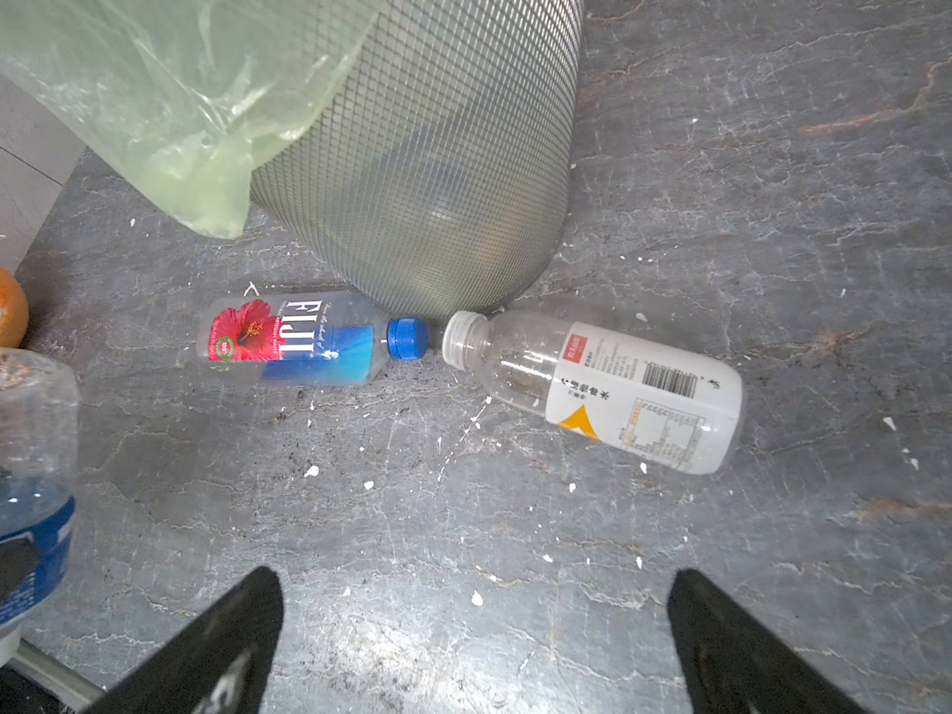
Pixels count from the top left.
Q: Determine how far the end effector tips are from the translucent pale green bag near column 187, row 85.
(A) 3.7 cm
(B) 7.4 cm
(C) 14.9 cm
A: C
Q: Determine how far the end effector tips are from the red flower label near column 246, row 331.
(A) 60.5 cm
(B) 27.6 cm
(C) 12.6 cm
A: B
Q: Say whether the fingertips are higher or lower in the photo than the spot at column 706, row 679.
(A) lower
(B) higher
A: B
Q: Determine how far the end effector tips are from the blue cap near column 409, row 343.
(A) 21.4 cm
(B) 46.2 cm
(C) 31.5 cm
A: A
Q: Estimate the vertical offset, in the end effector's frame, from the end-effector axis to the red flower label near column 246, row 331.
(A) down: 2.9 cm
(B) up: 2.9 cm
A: A
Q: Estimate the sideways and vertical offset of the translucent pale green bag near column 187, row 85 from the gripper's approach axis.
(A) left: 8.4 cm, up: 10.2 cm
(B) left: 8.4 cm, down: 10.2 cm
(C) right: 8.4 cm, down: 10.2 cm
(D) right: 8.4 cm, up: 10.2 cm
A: A
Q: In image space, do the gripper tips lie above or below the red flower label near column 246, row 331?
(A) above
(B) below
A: B
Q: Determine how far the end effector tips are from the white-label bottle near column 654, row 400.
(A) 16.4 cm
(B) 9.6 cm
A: A
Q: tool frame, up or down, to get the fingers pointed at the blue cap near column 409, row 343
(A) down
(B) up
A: A
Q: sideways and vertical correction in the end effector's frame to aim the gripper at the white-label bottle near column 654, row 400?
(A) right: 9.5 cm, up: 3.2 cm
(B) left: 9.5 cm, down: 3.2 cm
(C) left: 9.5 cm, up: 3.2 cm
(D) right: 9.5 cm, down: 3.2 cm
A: D
